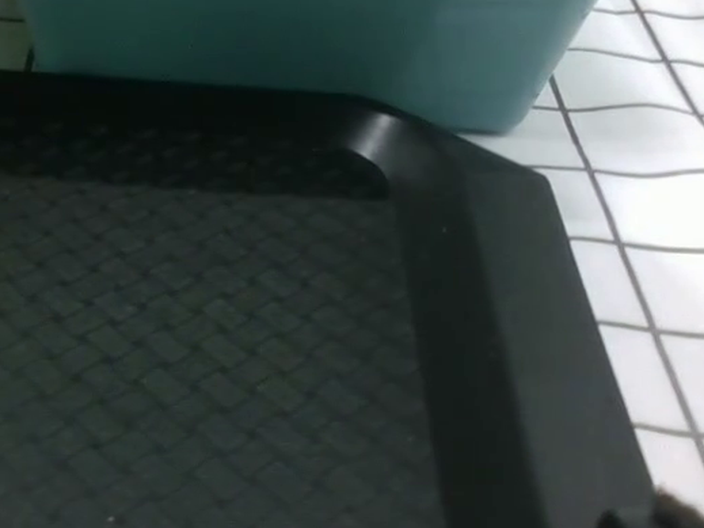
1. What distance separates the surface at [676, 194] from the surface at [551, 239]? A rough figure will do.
8 cm.
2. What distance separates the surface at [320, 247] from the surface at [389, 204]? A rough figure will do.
3 cm.
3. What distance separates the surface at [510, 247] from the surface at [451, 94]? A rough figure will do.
9 cm.
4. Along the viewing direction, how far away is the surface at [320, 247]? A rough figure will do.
36 cm.
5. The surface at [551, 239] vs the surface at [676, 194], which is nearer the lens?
The surface at [551, 239].
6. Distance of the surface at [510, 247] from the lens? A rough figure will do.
35 cm.
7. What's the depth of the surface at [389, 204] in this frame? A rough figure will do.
39 cm.
